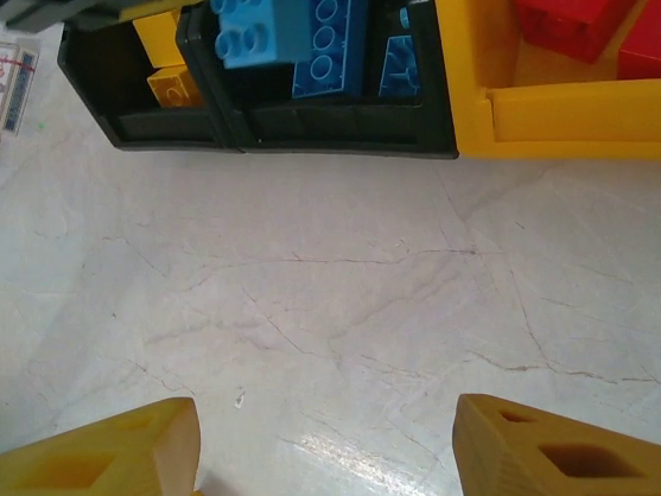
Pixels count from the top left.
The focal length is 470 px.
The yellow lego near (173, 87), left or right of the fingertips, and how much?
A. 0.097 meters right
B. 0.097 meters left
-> B
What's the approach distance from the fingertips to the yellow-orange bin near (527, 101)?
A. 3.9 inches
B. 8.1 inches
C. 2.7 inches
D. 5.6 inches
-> A
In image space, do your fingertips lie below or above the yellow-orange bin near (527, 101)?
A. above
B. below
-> B
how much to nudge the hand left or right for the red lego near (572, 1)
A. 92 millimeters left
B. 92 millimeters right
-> B
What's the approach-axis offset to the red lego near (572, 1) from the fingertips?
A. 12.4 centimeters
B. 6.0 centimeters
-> A
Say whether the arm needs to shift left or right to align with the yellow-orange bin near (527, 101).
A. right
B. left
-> A
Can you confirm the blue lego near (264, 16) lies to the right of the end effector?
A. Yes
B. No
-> B
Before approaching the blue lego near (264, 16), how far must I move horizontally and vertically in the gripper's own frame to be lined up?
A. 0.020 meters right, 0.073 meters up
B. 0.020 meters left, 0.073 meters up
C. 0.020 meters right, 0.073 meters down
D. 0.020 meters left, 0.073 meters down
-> B
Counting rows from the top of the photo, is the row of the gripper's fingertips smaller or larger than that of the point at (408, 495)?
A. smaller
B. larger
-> A
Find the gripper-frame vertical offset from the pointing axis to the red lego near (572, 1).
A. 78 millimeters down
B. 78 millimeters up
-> B
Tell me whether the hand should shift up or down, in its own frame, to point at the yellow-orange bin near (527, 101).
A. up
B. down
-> A
